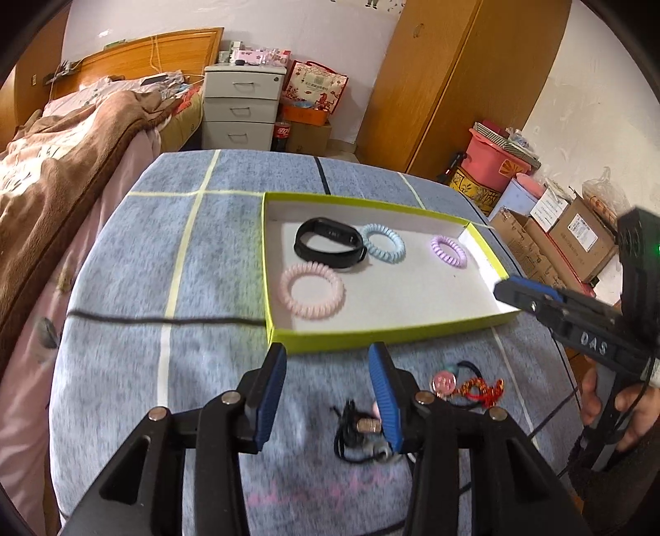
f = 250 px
> Camera distance of the surface at x=372, y=82?
51.6 inches
> For this image, determine the depth of the surface at x=190, y=416.
2.7 inches
> Estimate the distance that separates the surface at x=474, y=470 and the surface at x=190, y=416.
3.7 inches
> I'd like to know which is nearer the camera: the surface at x=294, y=248 or the surface at x=474, y=470.
the surface at x=474, y=470
> Estimate the camera's range to the surface at x=278, y=244.
9.1 inches
> How much distance separates the camera from the surface at x=239, y=96?
36.2 inches
> Depth reading at the surface at x=342, y=277?
8.8 inches
